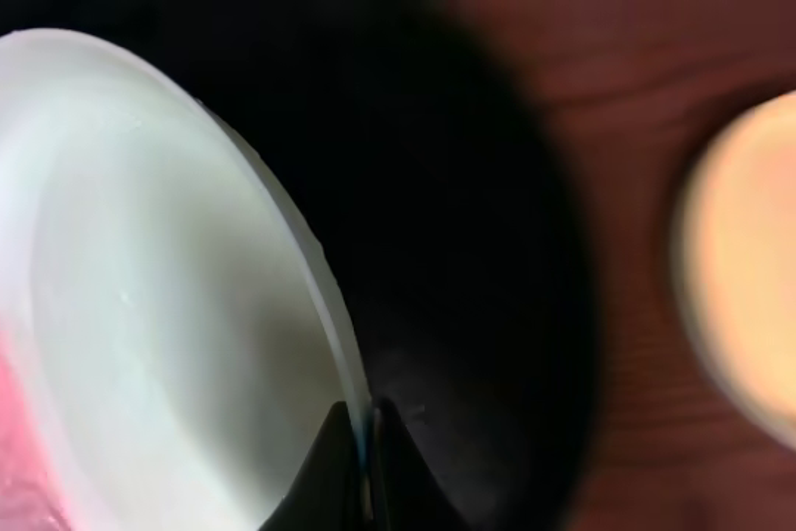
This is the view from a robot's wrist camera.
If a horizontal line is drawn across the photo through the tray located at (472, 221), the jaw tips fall below it.
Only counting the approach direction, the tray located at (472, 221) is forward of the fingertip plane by 15.2 centimeters.
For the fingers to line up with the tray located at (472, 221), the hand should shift 6.0 centimeters right.
